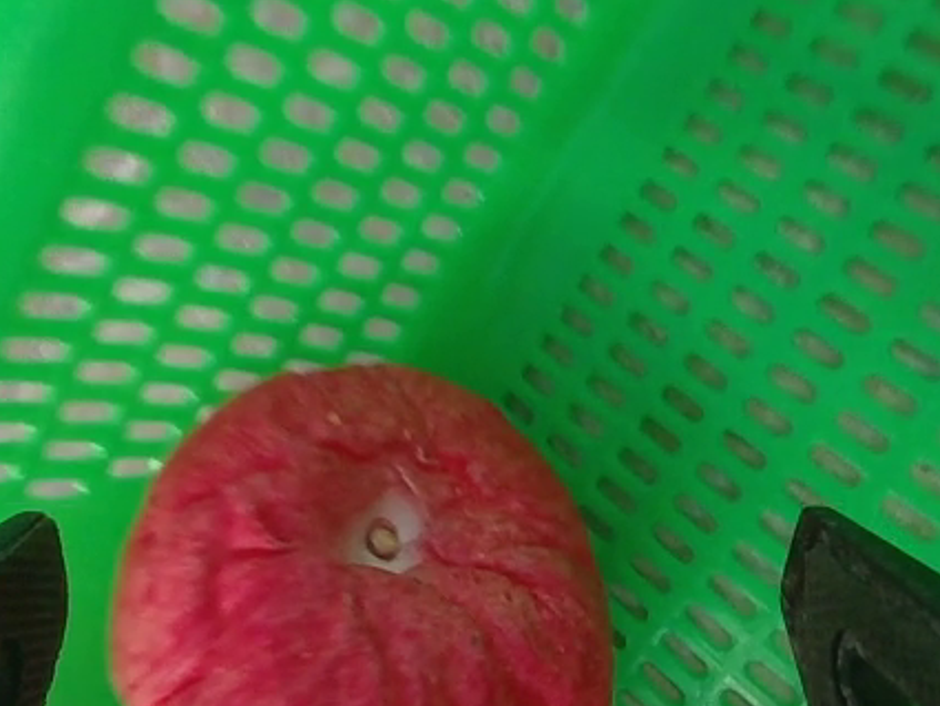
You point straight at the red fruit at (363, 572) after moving 0.7 cm left and 1.1 cm down.
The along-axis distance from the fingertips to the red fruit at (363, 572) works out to 0.8 cm.
